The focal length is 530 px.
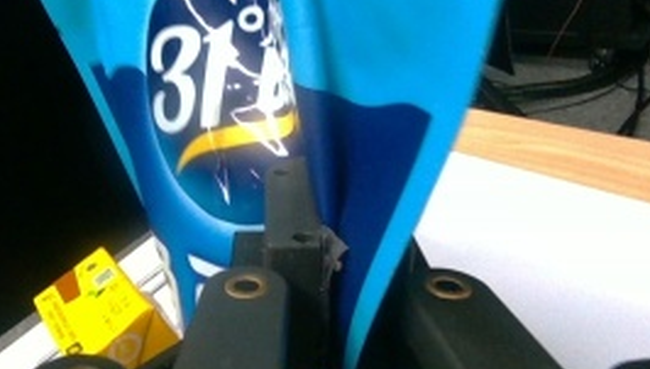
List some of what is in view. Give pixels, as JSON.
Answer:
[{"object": "blue film", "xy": [260, 72]}]

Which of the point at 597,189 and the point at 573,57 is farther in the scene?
the point at 573,57

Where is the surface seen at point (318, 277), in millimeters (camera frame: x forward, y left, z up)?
(81, 1, -14)

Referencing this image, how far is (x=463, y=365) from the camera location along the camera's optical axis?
6.2cm

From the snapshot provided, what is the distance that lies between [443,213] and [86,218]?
36.48 inches

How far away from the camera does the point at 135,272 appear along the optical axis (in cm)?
40.7

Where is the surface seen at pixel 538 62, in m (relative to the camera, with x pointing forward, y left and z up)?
(1.582, -0.600, 0.347)

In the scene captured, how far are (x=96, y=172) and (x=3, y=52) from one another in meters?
0.294

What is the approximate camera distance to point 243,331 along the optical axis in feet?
0.210

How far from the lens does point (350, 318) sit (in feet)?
0.254

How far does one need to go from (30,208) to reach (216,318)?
1.098 m

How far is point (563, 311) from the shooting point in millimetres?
288

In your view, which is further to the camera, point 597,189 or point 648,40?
point 648,40

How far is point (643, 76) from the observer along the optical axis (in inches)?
57.65

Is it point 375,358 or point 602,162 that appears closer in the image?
point 375,358

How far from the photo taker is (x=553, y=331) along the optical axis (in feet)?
0.922

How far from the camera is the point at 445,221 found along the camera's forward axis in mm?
363

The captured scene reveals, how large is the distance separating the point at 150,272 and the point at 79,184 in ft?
2.467
